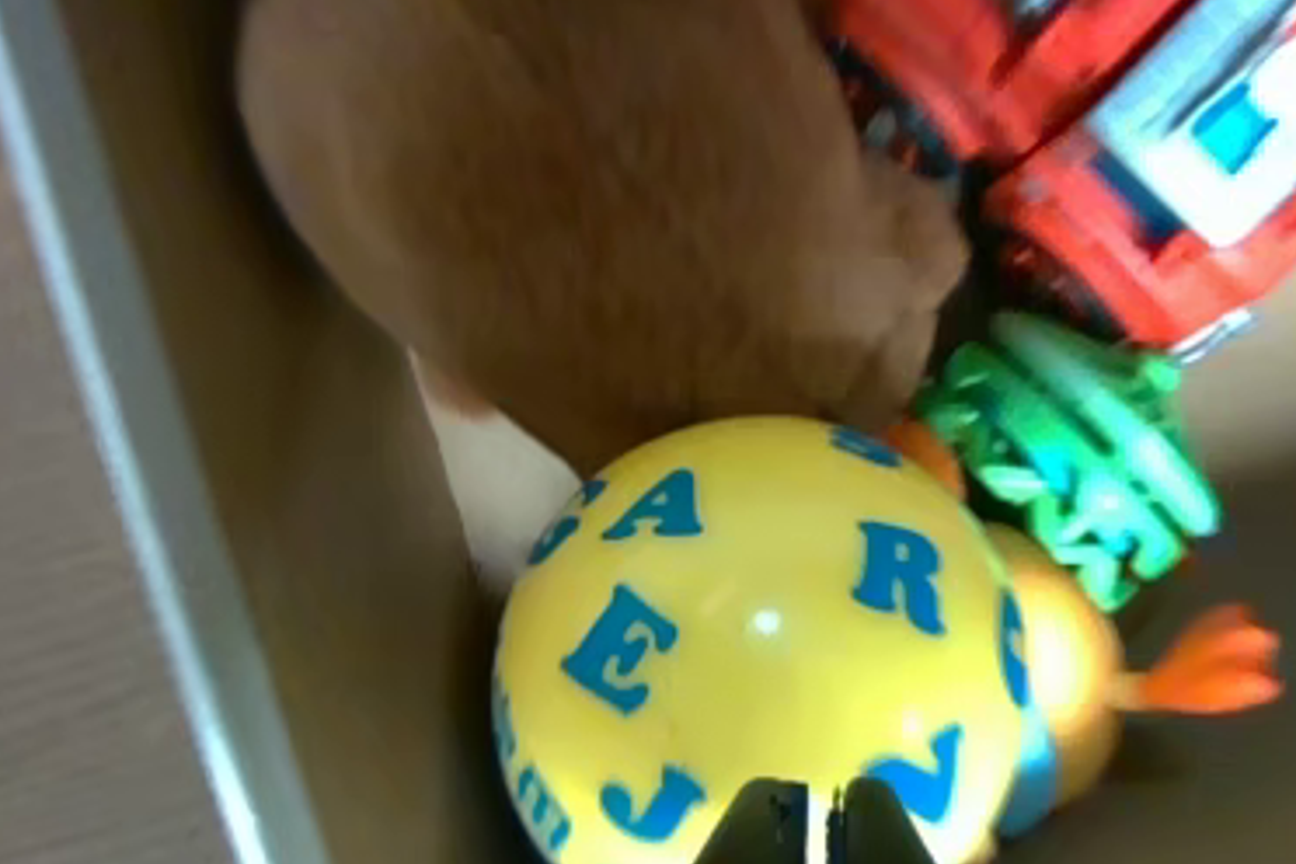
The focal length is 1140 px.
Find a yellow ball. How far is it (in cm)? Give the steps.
Position in the image: (757, 625)
Edges: (497, 711), (1000, 616)
Size in pixels = sqrt((1000 - 497)^2 + (711 - 616)^2) = 512 px
True size: about 6.0 cm
Distance from the camera = focal length * true size / size in pixels = 1140 * 6.0 / 512 = 13.4 cm
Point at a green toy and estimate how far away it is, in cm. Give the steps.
Position in the image: (1050, 409)
Edges: (991, 339), (1190, 539)
Size in pixels = sqrt((1190 - 991)^2 + (539 - 339)^2) = 282 px
True size: about 4.6 cm
Distance from the camera = focal length * true size / size in pixels = 1140 * 4.6 / 282 = 18.6 cm
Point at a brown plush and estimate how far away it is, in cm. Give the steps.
Position in the image: (587, 193)
Edges: (368, 312), (805, 25)
Size in pixels = sqrt((805 - 368)^2 + (312 - 25)^2) = 523 px
True size: about 6.7 cm
Distance from the camera = focal length * true size / size in pixels = 1140 * 6.7 / 523 = 14.6 cm
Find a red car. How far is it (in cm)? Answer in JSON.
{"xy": [1113, 54], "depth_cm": 15.6}
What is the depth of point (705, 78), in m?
0.132
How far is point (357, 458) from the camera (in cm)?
17.0
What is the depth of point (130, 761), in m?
0.222
